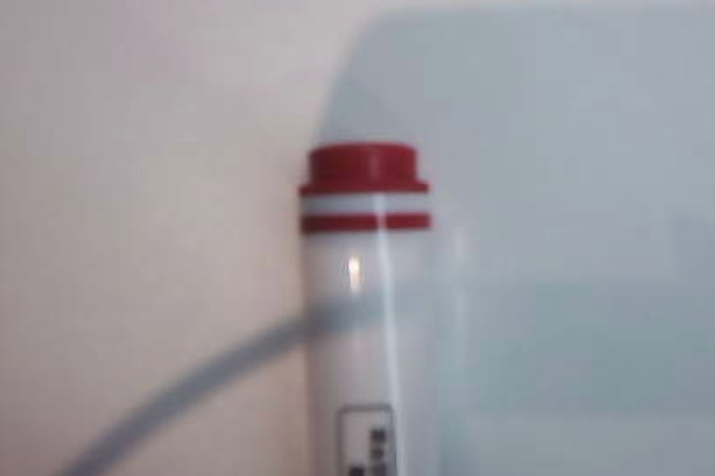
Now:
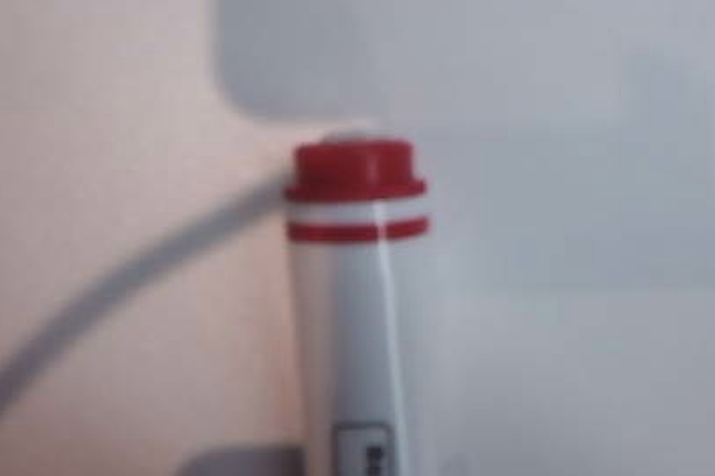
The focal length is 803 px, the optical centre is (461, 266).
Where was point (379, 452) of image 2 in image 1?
moved
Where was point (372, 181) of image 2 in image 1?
moved
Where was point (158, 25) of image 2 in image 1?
out of view
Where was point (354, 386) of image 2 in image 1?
moved
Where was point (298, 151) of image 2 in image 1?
moved
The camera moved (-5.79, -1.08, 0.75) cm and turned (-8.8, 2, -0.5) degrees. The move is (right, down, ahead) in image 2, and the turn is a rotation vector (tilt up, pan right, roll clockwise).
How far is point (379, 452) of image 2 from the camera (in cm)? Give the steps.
Same point in image 1: it moved, so can't triangulate
Estimated depth ≈ 7.9 cm
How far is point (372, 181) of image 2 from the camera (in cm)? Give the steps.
Same point in image 1: it moved, so can't triangulate
Estimated depth ≈ 7.7 cm
